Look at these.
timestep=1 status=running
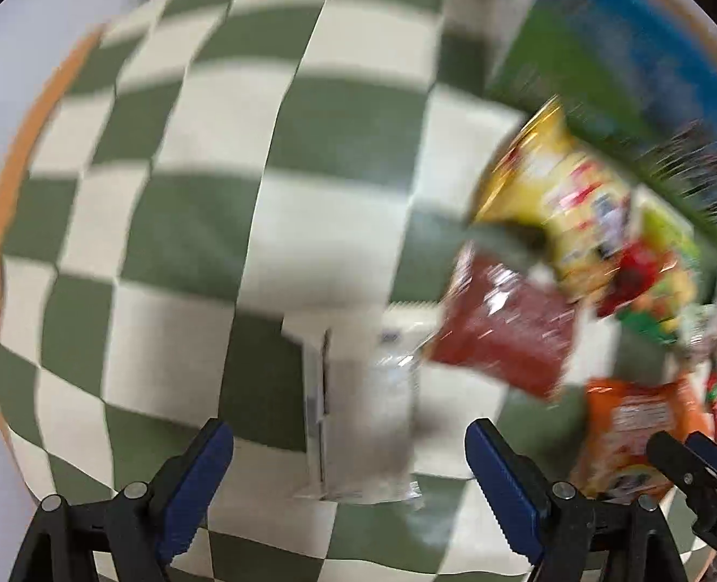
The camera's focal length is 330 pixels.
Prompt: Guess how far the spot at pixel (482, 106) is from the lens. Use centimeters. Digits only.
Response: 16.9

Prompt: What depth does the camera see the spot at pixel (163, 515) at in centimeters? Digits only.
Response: 5.6

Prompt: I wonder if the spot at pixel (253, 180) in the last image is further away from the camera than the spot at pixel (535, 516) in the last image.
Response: yes

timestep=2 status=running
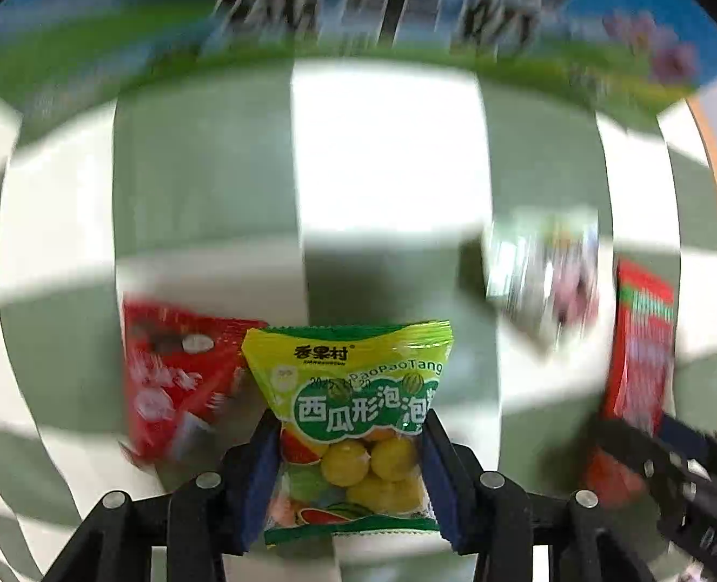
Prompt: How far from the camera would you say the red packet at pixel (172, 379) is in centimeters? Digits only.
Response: 10.4

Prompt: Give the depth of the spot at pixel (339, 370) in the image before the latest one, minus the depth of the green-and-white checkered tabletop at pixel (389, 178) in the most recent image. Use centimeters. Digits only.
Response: 4.8

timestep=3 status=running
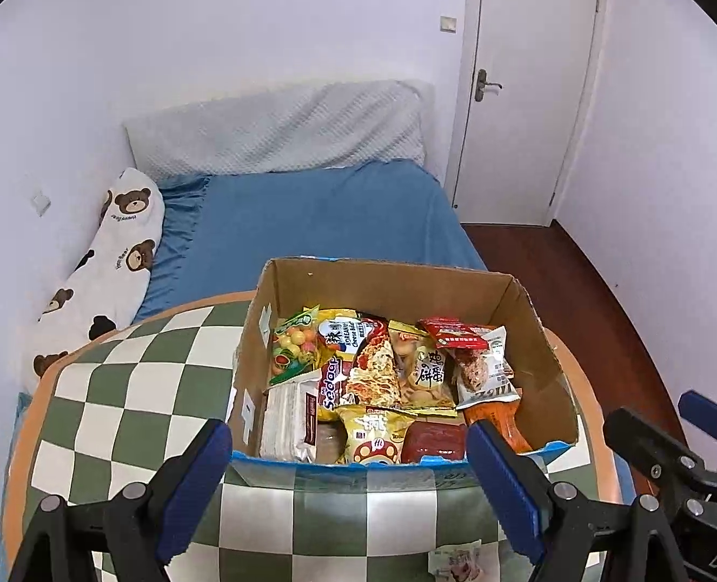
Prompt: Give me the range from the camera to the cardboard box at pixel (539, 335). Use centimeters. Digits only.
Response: 36.2

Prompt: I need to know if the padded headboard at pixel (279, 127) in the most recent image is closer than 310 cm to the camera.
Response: yes

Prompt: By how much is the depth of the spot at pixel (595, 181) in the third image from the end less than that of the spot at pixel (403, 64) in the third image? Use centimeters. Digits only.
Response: 122.7

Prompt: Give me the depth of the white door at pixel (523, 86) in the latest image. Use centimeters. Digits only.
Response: 146.2

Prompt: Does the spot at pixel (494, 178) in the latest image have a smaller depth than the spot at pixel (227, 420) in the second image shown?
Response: no

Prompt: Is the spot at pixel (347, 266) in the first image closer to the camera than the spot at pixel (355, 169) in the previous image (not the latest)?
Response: no

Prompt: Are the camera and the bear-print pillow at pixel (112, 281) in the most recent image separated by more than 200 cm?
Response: no

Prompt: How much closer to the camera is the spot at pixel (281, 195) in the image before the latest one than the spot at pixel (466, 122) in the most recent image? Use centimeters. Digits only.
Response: 152.4

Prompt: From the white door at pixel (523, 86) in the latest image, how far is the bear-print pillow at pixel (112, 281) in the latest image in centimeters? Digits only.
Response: 220.5

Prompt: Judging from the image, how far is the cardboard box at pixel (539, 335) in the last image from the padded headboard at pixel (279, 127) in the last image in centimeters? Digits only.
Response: 154.6

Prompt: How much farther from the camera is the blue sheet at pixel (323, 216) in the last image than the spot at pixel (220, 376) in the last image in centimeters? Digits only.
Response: 90.4

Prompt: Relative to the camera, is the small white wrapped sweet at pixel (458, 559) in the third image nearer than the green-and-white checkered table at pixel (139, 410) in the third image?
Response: yes

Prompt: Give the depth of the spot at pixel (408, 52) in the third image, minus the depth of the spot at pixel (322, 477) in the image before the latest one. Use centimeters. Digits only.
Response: 124.2

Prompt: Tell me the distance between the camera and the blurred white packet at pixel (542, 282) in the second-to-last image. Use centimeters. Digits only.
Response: 12.0

